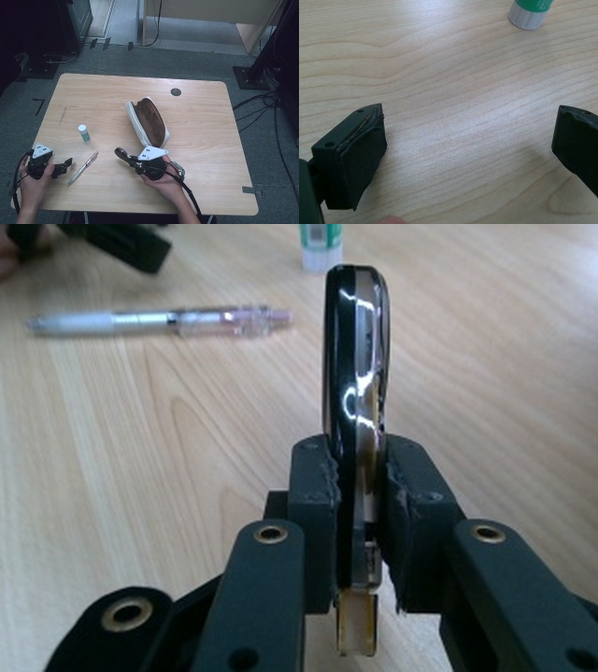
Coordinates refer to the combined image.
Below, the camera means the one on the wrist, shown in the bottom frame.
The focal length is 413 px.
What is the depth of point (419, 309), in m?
0.223
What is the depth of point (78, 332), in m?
0.224
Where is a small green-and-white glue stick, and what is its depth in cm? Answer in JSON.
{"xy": [321, 242], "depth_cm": 23.6}
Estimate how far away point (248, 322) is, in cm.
21.4
